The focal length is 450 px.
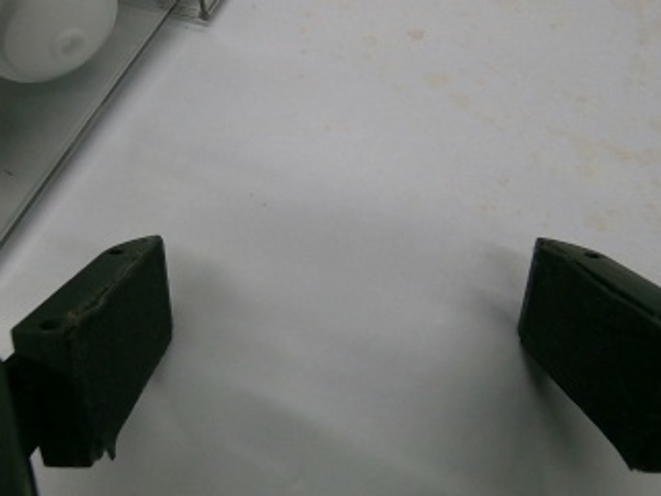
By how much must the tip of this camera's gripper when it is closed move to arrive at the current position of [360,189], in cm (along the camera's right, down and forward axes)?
(0.5, -2.2, 0.9)

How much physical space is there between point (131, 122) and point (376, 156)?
0.07m

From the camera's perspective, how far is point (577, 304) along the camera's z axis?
7.8 centimetres

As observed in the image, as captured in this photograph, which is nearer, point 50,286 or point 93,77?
point 50,286

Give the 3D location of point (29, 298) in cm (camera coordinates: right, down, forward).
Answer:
(-7.1, 1.2, 10.2)

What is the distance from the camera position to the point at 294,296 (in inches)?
4.19

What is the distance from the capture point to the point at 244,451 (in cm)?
9.1

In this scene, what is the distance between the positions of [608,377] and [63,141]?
0.456ft

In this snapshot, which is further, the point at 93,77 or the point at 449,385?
the point at 93,77

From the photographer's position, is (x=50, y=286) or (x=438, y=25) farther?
(x=438, y=25)

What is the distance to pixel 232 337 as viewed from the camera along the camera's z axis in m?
0.10

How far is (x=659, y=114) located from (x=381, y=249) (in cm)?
9.9

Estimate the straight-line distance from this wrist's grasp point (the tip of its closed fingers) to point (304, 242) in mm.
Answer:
12

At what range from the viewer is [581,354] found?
0.253ft

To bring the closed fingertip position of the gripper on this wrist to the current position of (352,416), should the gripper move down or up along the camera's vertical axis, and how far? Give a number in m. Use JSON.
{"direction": "down", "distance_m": 0.029}

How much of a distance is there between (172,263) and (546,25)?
14.6cm

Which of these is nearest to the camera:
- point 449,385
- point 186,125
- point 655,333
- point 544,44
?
point 655,333

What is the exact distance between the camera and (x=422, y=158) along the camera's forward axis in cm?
12.7

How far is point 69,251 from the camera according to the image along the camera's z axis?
10.8 cm

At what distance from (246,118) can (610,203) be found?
0.10 meters

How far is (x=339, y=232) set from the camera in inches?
4.53

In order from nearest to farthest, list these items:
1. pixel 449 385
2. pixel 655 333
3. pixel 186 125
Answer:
pixel 655 333, pixel 449 385, pixel 186 125

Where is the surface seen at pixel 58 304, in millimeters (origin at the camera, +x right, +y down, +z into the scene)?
(-40, 8, 63)

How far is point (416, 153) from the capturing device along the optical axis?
12.8 centimetres

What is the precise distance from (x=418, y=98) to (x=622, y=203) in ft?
0.21

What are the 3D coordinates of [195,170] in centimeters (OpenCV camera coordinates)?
(-3.7, -2.1, 12.1)

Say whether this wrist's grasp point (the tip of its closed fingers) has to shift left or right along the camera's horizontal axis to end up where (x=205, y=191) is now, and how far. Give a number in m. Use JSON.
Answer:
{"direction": "left", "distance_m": 0.036}
